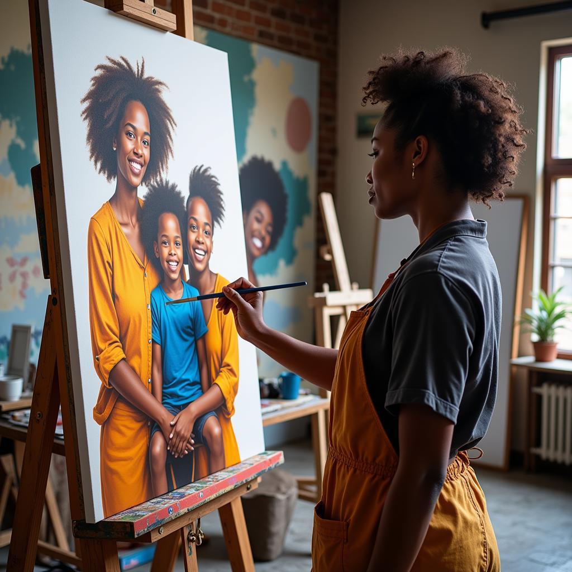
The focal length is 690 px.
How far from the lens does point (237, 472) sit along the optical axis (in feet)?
5.93

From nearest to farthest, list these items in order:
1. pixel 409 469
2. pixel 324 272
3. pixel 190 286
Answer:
pixel 409 469
pixel 190 286
pixel 324 272

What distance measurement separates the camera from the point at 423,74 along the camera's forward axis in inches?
47.7

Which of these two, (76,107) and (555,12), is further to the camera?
(555,12)

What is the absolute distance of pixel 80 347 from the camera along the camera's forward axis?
145 centimetres

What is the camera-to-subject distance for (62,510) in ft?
10.00

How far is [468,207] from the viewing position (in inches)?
48.9

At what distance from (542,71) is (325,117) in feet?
5.06

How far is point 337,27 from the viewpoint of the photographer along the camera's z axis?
5137mm

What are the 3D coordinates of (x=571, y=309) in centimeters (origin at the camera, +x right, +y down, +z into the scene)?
(180, 15, 434)

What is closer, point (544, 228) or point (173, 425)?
point (173, 425)

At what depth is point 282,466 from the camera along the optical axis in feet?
13.9

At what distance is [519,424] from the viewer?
4.34 metres

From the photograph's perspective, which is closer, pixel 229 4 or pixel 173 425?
pixel 173 425

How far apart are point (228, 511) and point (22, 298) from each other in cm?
179

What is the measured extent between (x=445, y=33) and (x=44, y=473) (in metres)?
4.04

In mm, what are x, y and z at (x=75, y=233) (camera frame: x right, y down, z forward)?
(-447, -112, 1462)

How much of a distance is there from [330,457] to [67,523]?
2185 millimetres

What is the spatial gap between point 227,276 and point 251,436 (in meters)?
0.46

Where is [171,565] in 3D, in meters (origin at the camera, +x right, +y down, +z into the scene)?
(-0.31, 0.75, 1.84)

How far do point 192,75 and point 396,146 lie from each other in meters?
0.85

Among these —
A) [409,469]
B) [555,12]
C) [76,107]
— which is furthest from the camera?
[555,12]

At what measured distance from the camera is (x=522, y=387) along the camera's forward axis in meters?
4.35
